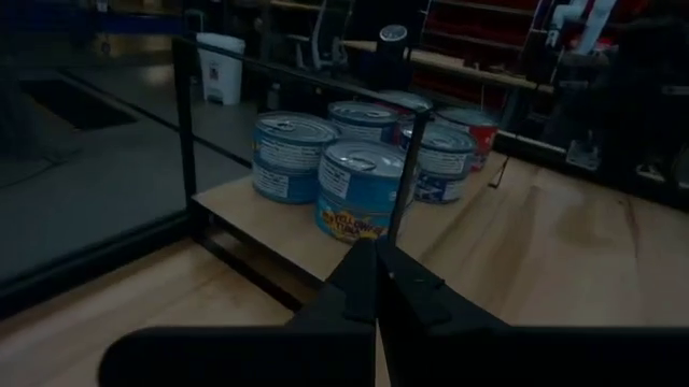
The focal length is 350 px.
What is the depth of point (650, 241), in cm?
46.5
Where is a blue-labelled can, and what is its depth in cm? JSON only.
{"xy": [285, 186], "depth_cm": 32.1}
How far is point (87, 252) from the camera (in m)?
0.275
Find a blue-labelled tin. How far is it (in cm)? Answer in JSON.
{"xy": [364, 119], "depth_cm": 38.2}
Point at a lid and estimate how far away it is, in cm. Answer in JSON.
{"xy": [297, 127], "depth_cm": 33.1}
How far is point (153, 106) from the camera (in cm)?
287.1
